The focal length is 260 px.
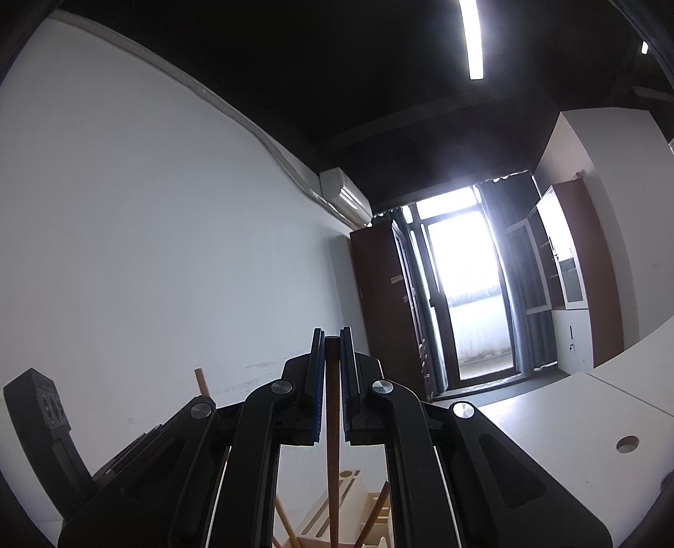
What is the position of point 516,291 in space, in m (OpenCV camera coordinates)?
(1.963, 0.152, 2.332)

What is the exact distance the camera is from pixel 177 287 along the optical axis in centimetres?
71.2

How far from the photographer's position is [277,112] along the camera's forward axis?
1.64 metres

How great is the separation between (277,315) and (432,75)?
2116mm

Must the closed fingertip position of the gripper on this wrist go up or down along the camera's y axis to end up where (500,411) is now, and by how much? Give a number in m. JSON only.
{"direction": "down", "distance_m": 0.345}

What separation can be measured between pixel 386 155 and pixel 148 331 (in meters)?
2.52

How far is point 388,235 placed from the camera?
2.16m

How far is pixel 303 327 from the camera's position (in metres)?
1.34

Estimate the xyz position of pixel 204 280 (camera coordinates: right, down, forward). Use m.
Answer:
(-0.464, 0.013, 0.826)

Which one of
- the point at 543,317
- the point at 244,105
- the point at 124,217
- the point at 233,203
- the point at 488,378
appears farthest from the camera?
the point at 488,378

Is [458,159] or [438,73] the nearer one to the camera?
[438,73]

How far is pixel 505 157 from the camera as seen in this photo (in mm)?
2234

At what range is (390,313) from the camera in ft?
6.83

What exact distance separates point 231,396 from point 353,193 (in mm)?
1906

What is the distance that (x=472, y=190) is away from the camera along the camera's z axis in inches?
111.13

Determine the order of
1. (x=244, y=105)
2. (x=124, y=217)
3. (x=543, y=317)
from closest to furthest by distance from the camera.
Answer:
1. (x=124, y=217)
2. (x=244, y=105)
3. (x=543, y=317)

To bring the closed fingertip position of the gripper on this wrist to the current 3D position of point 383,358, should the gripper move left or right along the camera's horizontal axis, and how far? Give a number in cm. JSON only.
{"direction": "right", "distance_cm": 39.2}

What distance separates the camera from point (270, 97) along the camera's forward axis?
1.53 meters

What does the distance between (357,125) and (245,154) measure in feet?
4.23

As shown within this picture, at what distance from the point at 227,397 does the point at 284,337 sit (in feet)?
1.46

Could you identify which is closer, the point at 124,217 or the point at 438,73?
the point at 124,217

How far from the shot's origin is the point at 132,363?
0.50m

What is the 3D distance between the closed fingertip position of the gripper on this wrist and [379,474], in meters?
0.52

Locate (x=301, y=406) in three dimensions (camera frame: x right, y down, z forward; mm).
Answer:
(-11, 41, 73)

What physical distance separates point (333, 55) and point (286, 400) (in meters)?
1.99

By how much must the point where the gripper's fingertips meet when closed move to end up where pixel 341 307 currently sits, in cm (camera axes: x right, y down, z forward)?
(3.3, 17.8, 171.9)

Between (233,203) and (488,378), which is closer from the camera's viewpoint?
(233,203)
